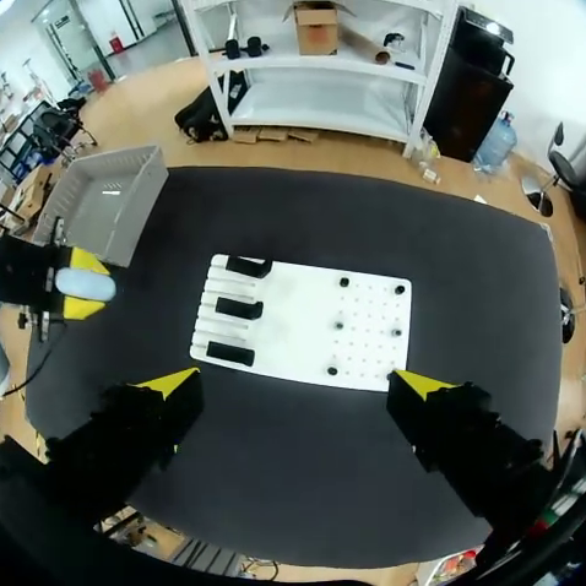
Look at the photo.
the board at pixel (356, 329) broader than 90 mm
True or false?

true

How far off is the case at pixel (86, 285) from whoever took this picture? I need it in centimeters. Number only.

14.6

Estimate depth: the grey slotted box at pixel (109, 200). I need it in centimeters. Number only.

45.1

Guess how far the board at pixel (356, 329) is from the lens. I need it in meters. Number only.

0.338

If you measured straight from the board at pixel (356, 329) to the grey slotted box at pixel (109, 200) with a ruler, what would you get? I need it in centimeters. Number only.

58.3

